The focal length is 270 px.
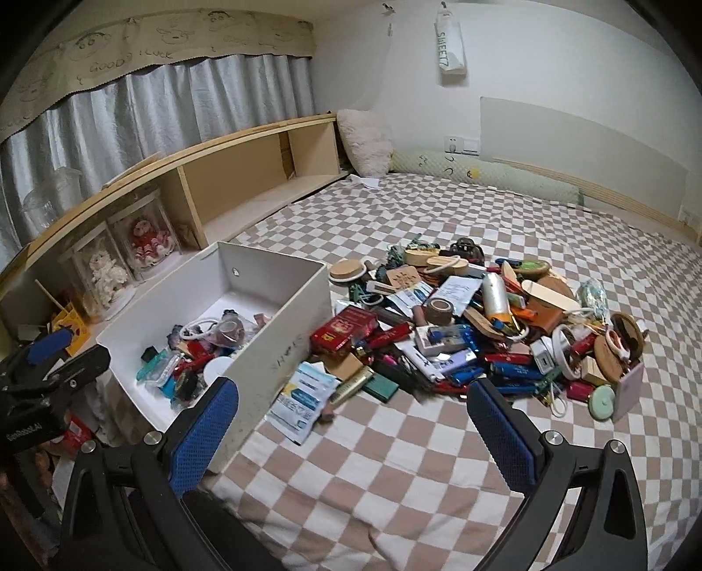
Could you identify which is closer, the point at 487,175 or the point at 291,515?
the point at 291,515

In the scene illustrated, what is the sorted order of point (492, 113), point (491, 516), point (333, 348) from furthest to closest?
1. point (492, 113)
2. point (333, 348)
3. point (491, 516)

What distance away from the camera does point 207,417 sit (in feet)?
0.261

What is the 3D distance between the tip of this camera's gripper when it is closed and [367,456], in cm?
20.5

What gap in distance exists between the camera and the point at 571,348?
31.7cm

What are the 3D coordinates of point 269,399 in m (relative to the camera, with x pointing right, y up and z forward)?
(-0.110, -0.127, 0.327)

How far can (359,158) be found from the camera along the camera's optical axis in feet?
3.342

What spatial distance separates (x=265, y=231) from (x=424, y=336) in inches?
23.01

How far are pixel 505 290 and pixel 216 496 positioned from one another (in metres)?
0.521

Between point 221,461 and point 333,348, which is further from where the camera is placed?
point 333,348

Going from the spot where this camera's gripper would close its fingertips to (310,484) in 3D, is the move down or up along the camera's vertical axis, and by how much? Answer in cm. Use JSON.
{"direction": "down", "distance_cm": 16.5}

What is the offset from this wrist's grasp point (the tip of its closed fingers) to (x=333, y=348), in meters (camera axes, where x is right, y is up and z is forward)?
(-0.028, -0.024, 0.225)

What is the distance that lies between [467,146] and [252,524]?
4.682ft

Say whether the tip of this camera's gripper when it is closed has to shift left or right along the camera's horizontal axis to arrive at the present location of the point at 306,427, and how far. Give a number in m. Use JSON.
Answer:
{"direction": "left", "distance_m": 0.058}

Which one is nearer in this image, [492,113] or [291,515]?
[291,515]

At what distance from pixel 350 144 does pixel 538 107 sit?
2.857 ft

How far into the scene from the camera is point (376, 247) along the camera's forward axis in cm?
66.4

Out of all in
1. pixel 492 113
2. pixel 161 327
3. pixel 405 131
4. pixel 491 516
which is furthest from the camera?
pixel 405 131

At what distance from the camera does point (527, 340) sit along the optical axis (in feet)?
1.231

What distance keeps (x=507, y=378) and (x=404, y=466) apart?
7.15 inches

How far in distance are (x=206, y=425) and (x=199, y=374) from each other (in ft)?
1.072

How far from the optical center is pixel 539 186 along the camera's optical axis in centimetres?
85.4

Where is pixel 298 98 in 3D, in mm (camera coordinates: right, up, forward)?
(-286, 1051, 1089)

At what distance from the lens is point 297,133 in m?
1.043

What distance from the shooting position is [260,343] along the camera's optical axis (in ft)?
0.945

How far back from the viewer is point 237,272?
1.652 feet

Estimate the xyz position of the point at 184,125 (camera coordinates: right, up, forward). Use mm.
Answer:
(-620, 647, 688)
